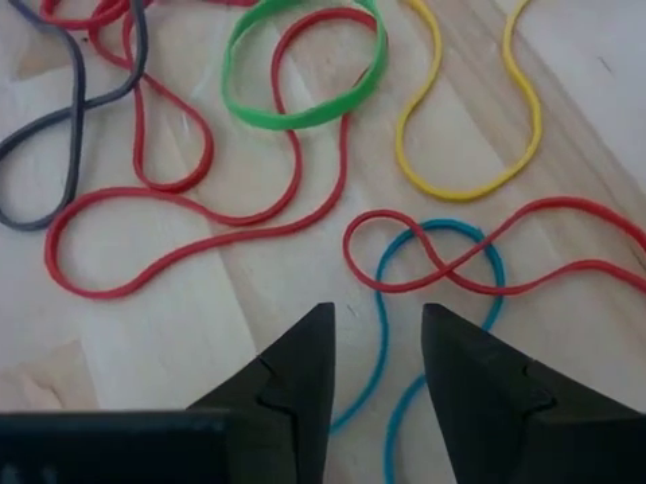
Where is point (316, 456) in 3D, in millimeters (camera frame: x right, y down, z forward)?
(-1, 38, 77)

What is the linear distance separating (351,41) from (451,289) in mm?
91

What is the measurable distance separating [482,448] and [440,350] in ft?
0.071

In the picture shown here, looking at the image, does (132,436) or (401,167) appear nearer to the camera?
(132,436)

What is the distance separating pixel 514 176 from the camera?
0.132 m

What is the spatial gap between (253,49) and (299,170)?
50 millimetres

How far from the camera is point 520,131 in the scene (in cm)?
13.7

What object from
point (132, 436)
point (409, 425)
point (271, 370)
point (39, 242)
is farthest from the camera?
point (39, 242)

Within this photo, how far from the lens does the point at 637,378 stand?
0.112m

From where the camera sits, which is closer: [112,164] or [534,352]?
[534,352]

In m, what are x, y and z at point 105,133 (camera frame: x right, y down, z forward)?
(-0.069, -0.035, 0.142)

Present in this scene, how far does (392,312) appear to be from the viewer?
0.394ft

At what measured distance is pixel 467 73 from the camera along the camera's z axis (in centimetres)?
14.4

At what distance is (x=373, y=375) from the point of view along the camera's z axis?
11.5 cm

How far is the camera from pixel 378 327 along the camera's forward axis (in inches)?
4.69

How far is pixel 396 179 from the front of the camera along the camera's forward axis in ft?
0.436

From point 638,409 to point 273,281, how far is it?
0.103m
